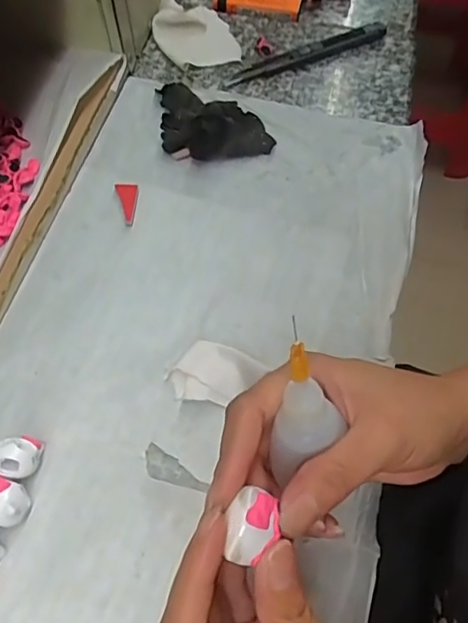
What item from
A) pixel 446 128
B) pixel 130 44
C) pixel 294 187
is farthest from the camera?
pixel 446 128

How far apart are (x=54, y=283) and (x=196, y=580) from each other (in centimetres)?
23.0

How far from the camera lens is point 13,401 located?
12.52 inches

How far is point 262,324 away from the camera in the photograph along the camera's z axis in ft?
1.122

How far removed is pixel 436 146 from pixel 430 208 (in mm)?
146

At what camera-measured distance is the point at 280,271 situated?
36.0cm

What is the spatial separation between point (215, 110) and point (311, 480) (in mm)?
278

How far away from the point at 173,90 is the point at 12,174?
0.137 meters

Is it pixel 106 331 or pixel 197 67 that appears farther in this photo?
pixel 197 67

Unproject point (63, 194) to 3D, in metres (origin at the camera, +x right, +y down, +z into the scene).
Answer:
(-0.119, -0.082, 0.380)

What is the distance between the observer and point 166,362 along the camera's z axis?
0.325 m

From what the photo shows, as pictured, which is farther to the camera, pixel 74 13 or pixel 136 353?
pixel 74 13

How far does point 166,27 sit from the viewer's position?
46.5 centimetres

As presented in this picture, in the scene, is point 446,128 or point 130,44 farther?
point 446,128

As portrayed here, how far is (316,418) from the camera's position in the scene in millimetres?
200

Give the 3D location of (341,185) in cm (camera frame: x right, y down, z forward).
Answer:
(7.7, -9.1, 39.3)

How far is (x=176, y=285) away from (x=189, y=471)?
0.117 metres

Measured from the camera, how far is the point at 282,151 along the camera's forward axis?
1.348ft

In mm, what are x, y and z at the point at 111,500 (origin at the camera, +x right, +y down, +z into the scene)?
(-64, 99, 291)

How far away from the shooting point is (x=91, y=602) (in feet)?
0.887

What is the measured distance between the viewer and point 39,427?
31.0 cm

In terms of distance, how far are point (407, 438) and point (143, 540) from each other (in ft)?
0.489

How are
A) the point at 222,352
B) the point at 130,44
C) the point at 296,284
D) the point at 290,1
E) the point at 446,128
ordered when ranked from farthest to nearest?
1. the point at 446,128
2. the point at 290,1
3. the point at 130,44
4. the point at 296,284
5. the point at 222,352
